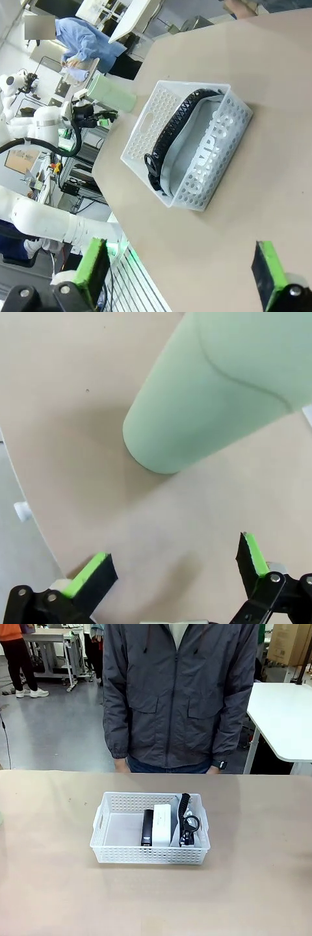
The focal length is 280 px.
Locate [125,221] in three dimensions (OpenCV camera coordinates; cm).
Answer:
(-7.8, 16.7, 68.9)

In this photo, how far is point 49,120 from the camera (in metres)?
1.099

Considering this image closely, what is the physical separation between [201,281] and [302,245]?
179 millimetres

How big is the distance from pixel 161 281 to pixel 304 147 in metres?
0.342

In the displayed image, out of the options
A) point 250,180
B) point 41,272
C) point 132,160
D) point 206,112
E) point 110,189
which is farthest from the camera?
point 41,272

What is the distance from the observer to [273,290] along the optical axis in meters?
0.094

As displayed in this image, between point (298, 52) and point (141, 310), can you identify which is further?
point (141, 310)

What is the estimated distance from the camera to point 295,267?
283 millimetres

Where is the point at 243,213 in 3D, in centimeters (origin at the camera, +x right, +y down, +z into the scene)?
(12.8, 8.4, 38.8)

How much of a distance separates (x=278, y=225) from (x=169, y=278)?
9.20 inches

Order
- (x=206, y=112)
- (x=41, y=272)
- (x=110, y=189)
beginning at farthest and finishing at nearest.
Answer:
(x=41, y=272), (x=110, y=189), (x=206, y=112)

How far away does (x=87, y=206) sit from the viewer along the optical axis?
2.337 m

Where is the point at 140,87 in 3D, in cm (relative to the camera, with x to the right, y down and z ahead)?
(-5.6, -24.6, 98.2)

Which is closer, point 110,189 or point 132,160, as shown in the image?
point 132,160

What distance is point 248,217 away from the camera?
377 millimetres

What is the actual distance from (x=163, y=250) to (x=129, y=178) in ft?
0.968

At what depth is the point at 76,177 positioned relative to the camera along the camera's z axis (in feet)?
7.093

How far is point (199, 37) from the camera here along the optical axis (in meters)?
0.746

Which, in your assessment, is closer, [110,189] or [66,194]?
[110,189]

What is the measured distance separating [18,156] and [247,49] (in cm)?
299.3

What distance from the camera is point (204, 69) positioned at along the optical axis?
64.8cm

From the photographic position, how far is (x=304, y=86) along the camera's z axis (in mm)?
372

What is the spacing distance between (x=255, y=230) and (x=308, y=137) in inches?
5.81
